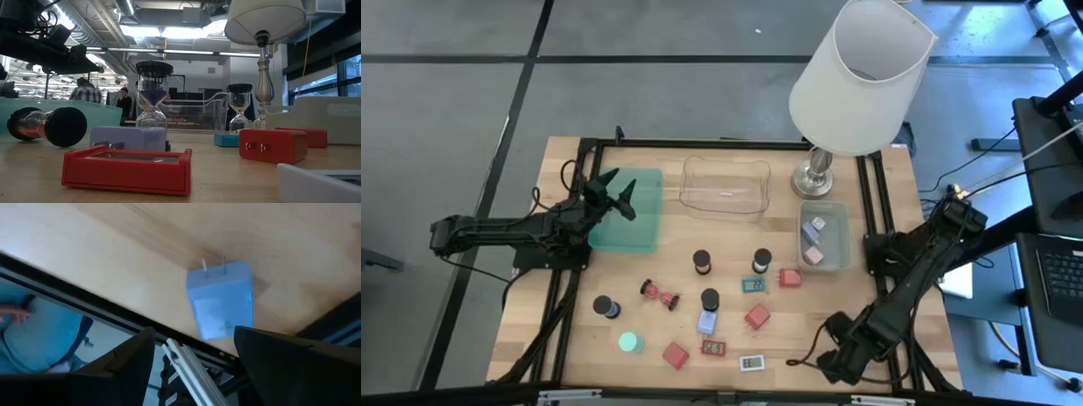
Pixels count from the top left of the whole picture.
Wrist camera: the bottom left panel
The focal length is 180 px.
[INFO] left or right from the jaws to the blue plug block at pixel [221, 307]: Right
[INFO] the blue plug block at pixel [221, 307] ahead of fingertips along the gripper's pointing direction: 3 centimeters
